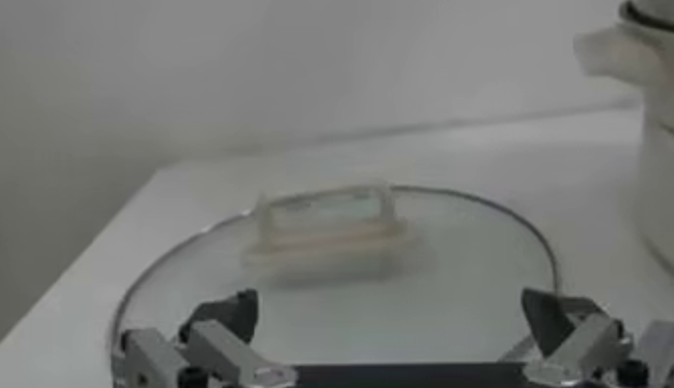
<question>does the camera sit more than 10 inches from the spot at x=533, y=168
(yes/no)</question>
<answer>Yes.</answer>
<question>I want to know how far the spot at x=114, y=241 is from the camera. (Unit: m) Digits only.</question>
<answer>0.576</answer>
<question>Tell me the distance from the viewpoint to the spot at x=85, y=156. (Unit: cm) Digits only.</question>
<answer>76.6</answer>
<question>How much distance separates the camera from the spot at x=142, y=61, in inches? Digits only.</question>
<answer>28.2</answer>
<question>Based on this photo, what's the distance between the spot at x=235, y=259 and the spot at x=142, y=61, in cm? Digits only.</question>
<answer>31.4</answer>
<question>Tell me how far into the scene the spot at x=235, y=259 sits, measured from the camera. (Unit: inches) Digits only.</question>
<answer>19.9</answer>
